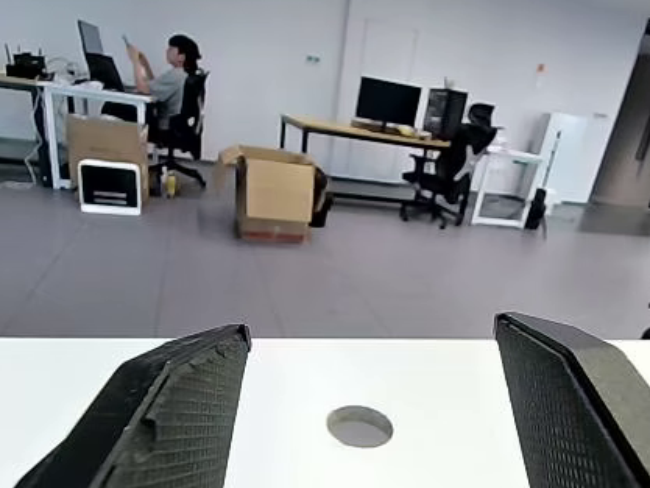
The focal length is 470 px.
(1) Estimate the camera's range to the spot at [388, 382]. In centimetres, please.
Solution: 42.5 centimetres
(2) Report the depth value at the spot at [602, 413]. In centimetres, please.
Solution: 5.7 centimetres
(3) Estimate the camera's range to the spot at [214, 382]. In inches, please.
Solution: 3.2 inches
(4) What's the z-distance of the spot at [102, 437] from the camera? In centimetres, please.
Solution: 5.6 centimetres
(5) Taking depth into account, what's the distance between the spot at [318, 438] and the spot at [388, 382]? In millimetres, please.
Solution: 107 millimetres
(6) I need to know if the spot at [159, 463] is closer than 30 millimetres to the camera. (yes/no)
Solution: No
